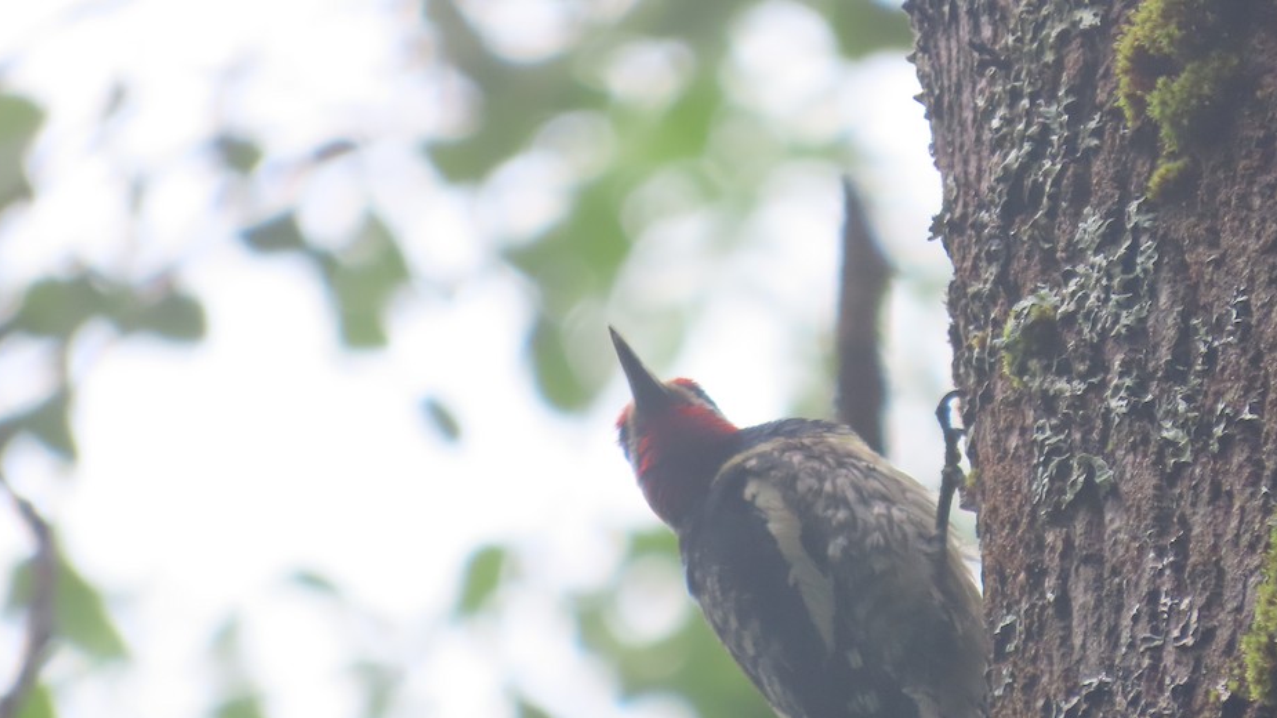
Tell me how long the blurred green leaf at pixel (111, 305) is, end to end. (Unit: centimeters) 8.2
